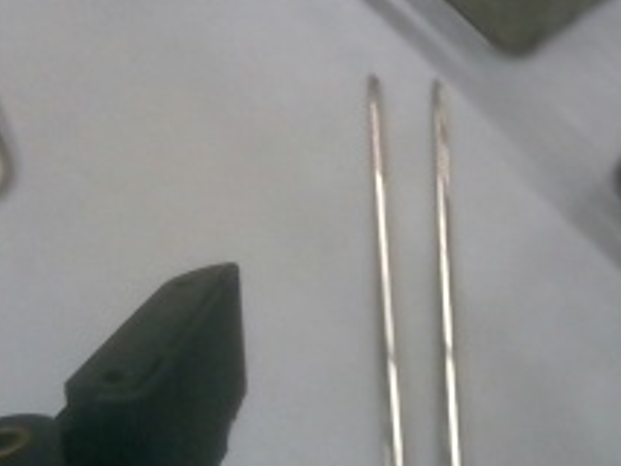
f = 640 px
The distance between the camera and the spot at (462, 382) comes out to 18.9 centimeters.
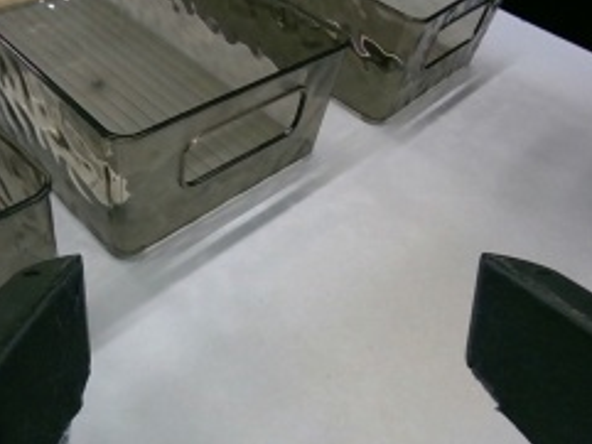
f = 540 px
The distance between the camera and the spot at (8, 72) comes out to 24.0 centimeters.
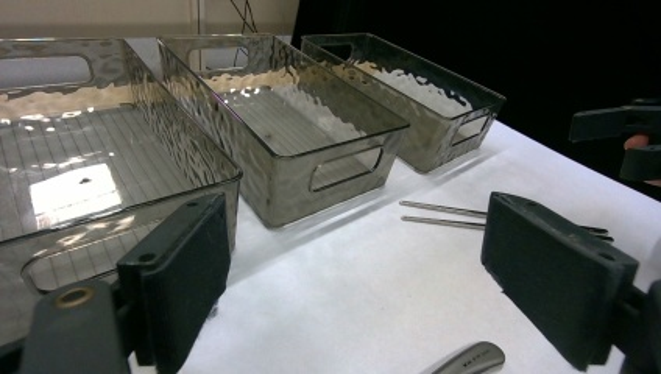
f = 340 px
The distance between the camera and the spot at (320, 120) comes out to 43.3 centimeters.
